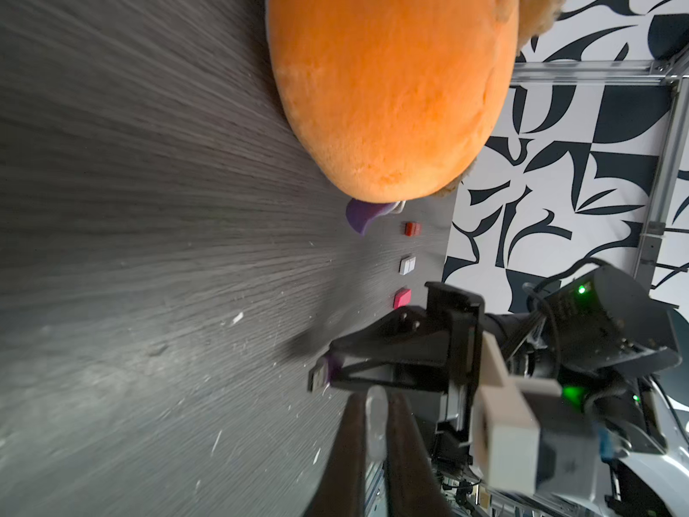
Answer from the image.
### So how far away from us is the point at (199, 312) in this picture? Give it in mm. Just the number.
123

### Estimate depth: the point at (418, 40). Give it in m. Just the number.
0.089

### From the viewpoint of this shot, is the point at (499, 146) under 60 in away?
yes

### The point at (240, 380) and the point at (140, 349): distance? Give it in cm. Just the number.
5.7

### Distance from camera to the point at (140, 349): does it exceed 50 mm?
yes

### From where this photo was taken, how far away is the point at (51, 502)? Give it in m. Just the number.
0.094

